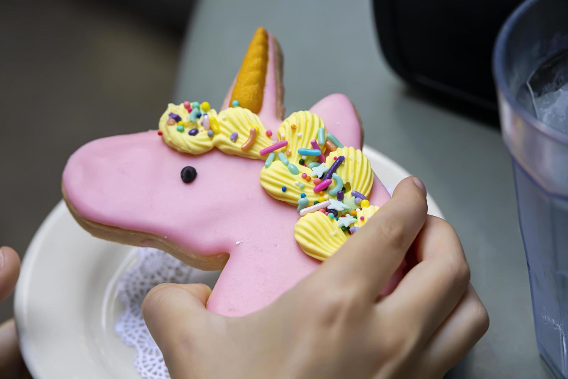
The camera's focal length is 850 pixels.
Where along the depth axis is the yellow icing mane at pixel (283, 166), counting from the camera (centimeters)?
approx. 26.8 centimeters
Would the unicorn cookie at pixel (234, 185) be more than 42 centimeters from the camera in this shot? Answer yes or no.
no
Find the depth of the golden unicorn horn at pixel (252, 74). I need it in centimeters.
approx. 29.5 centimeters
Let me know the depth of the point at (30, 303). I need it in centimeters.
approx. 31.1 centimeters
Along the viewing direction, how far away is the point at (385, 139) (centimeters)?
approx. 37.7 centimeters
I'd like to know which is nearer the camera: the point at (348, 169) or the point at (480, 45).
the point at (348, 169)
